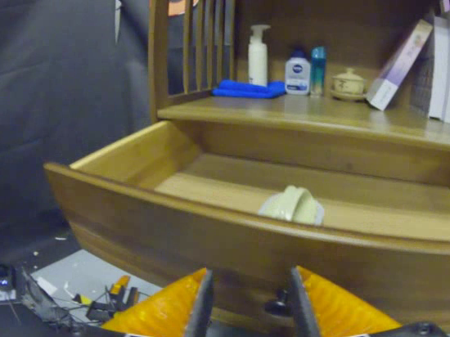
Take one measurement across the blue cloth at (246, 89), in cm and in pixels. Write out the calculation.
Actual size ≈ 16.2 cm
Opposite edges: (214, 89), (285, 90)
Size in pixels = √((285 - 214)² + (90 - 89)²) = 71 px
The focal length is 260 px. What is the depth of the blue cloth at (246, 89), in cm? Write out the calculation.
Distance from the camera = focal length × actual size / size in pixels = 260 × 16.2 / 71 = 59.3 cm
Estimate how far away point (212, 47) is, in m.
0.52
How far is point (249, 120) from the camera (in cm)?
34.8
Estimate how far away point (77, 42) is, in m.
0.77
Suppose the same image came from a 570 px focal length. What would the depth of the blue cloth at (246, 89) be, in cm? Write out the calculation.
Distance from the camera = focal length × actual size / size in pixels = 570 × 16.2 / 71 = 130.1 cm
